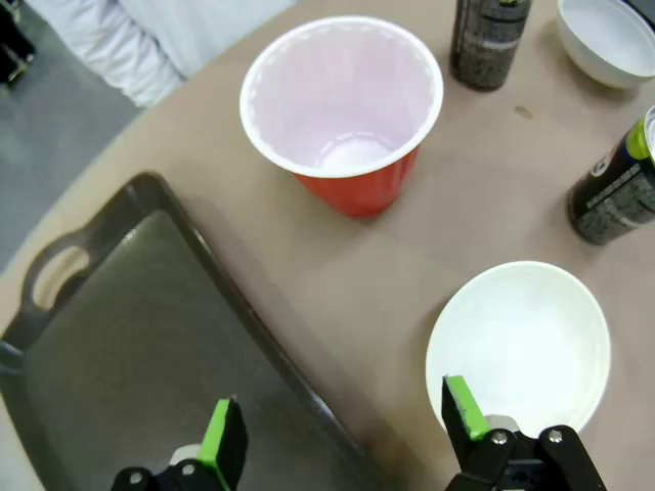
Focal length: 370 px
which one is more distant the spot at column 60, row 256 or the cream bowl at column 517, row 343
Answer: the spot at column 60, row 256
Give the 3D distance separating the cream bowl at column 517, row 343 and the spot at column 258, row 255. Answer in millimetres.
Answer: Best guess: 184 millimetres.
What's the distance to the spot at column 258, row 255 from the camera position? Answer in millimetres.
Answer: The camera is 252 millimetres from the spot at column 258, row 255.
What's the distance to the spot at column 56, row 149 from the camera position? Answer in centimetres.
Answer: That's 127.3 centimetres.
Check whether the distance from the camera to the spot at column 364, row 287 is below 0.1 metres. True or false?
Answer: False.
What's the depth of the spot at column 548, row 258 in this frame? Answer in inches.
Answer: 9.5 inches from the camera.
